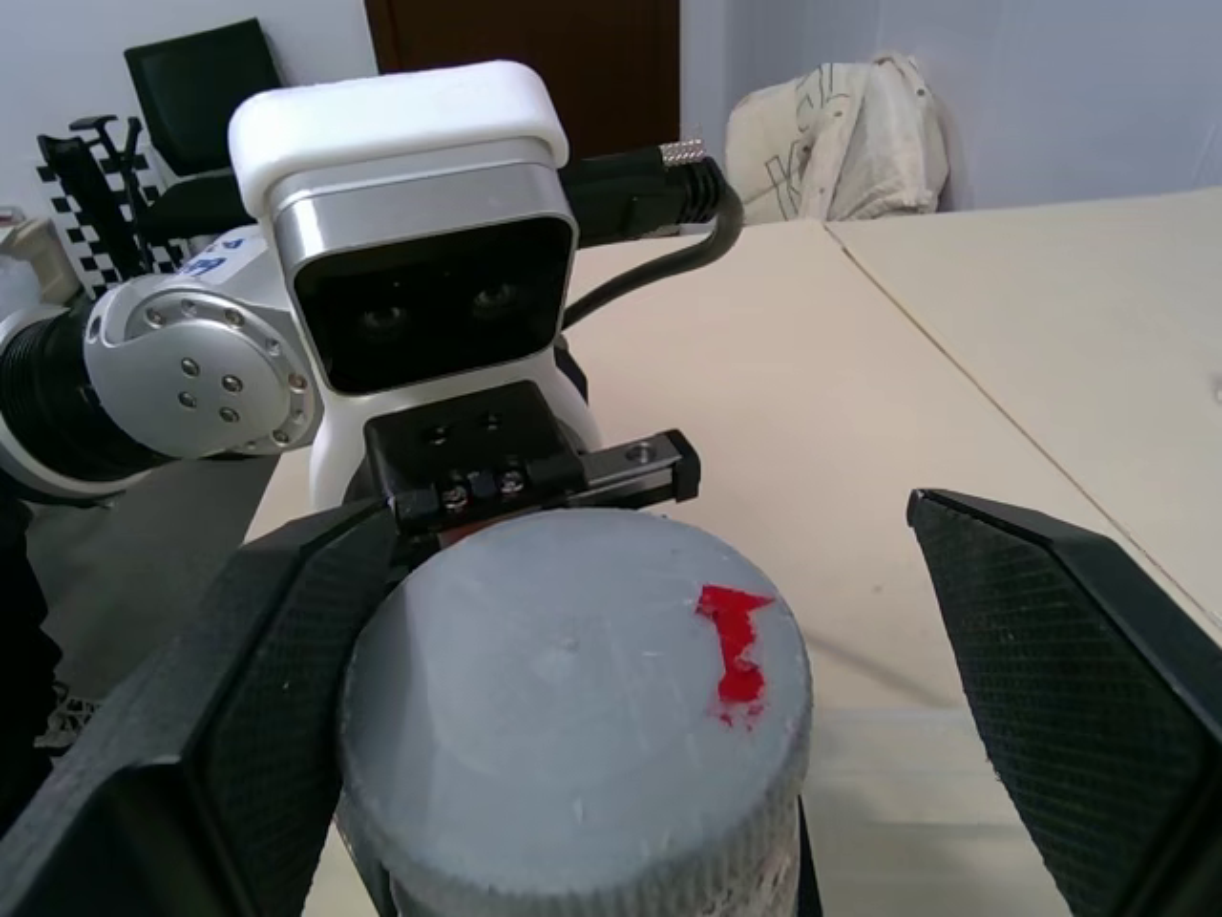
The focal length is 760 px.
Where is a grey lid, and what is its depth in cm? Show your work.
Location: (575, 673)
Edge pixels: (340, 712), (810, 712)
Apparent size = 810 - 340 = 470 px
Real size ≈ 4.5 cm
Depth = focal length * real size / apparent size = 760 * 4.5 / 470 = 7.3 cm
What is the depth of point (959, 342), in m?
0.484
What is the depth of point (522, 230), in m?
0.110
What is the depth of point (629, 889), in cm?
6.1
